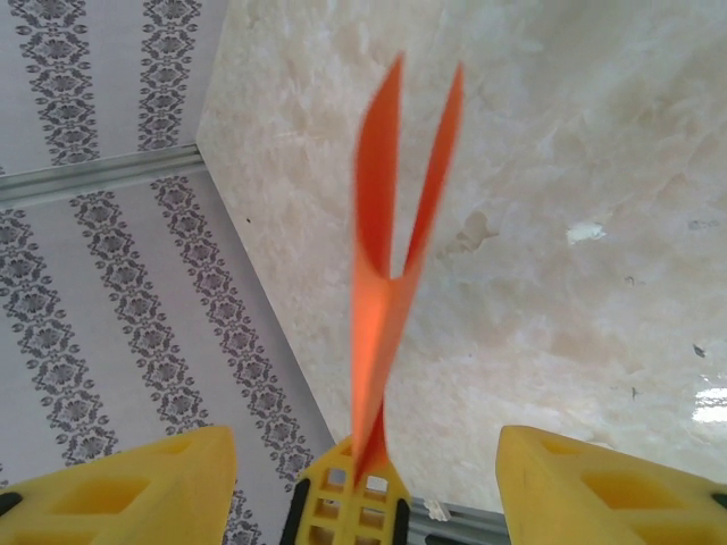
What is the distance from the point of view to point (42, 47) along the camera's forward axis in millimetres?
519

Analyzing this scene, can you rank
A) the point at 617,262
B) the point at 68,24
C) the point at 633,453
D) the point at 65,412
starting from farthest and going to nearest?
1. the point at 65,412
2. the point at 68,24
3. the point at 633,453
4. the point at 617,262

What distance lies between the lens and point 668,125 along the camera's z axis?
24.5 cm

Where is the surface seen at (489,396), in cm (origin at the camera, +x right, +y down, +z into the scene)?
(12.1, 11.6, 43.2)

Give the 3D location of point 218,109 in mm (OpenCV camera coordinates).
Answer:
(-233, -270, 714)

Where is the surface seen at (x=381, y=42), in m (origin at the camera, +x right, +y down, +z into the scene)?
(0.015, -0.207, 0.391)

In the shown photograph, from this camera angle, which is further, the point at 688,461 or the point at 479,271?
the point at 479,271

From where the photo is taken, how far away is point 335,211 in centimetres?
53.9

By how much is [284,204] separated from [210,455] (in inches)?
22.89

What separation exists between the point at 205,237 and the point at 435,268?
547mm

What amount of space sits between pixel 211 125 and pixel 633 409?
72.2 centimetres

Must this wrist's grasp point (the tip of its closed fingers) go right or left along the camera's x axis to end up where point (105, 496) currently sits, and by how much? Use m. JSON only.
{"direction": "left", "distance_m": 0.042}

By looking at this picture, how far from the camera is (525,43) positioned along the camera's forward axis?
0.293m

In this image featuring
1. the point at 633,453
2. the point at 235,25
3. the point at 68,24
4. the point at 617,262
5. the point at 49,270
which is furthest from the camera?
the point at 49,270

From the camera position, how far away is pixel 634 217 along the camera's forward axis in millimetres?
274

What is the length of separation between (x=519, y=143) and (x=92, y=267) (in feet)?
2.298

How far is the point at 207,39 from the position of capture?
621mm

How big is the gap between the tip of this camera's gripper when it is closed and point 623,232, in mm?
259

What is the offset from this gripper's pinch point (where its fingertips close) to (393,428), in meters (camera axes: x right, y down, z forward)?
(0.039, 0.169, 0.509)

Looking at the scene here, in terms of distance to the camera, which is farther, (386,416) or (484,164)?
(386,416)

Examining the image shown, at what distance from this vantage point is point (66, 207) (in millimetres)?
743

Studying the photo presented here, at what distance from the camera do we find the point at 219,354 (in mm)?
781

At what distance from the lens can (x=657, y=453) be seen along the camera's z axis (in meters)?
0.312

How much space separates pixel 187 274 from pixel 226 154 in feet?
0.732

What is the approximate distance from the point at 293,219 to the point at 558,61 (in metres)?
0.420

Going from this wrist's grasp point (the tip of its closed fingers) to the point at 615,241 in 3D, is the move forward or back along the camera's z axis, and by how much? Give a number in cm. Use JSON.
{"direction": "forward", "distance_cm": 19.6}

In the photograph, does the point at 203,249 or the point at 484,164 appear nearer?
the point at 484,164
